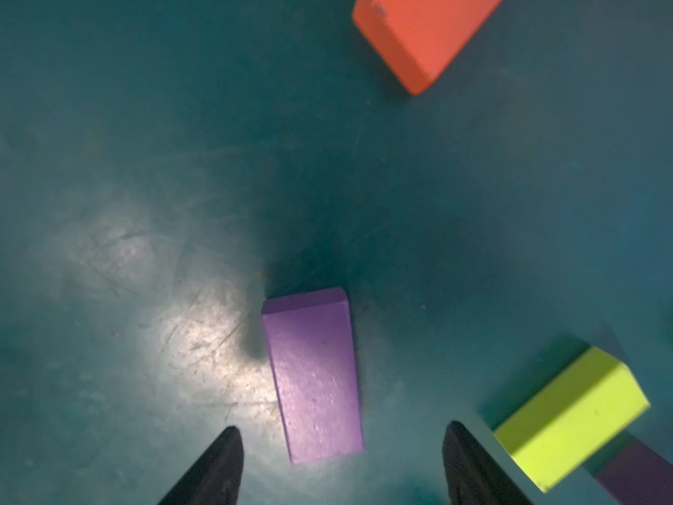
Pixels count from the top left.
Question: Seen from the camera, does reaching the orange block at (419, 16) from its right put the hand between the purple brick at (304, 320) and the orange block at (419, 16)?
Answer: No

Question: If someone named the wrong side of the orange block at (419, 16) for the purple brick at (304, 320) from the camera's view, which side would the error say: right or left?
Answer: Right

